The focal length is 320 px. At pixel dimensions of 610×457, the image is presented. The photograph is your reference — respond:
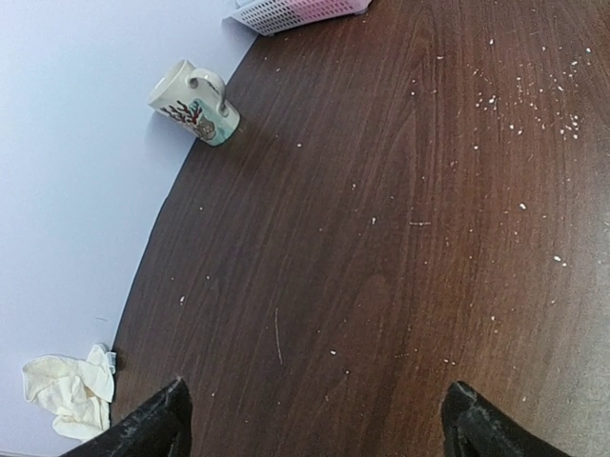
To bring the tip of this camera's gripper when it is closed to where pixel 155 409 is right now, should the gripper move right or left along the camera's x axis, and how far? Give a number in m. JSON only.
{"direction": "left", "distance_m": 0.044}

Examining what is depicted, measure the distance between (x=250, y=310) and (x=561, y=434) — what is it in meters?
0.298

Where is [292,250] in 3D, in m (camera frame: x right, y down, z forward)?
(-0.022, 0.013, 0.325)

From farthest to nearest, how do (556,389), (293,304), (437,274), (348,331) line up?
1. (293,304)
2. (348,331)
3. (437,274)
4. (556,389)

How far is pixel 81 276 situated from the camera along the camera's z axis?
1.398ft

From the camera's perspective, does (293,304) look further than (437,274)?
Yes

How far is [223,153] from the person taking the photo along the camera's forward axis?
48.6 centimetres

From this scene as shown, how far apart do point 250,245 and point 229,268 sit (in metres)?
0.039

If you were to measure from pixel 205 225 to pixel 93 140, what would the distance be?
249mm

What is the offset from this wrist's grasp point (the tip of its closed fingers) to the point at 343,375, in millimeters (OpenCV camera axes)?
(23, 58, 150)

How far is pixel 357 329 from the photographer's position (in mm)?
253

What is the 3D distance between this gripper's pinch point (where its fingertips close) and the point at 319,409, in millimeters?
172

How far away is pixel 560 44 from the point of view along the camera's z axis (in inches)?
9.29

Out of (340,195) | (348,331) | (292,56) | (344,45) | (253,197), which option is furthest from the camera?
(292,56)

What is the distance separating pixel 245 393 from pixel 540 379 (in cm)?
25.7

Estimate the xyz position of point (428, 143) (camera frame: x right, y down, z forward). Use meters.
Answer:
(0.110, -0.091, 0.286)

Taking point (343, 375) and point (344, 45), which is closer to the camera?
point (343, 375)

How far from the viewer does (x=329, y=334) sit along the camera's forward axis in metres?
0.265

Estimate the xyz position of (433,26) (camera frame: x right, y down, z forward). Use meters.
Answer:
(0.163, -0.289, 0.351)

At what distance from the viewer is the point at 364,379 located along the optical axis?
23.2cm

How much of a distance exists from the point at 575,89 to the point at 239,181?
1.367 ft

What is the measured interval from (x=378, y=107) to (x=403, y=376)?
0.282 m

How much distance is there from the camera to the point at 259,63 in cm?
57.0

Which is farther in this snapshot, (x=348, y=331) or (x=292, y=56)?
(x=292, y=56)

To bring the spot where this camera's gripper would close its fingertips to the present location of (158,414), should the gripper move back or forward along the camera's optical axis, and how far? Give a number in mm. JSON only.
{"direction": "back", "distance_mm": 21}

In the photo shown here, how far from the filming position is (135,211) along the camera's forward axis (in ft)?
1.632

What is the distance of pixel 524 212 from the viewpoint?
212 millimetres
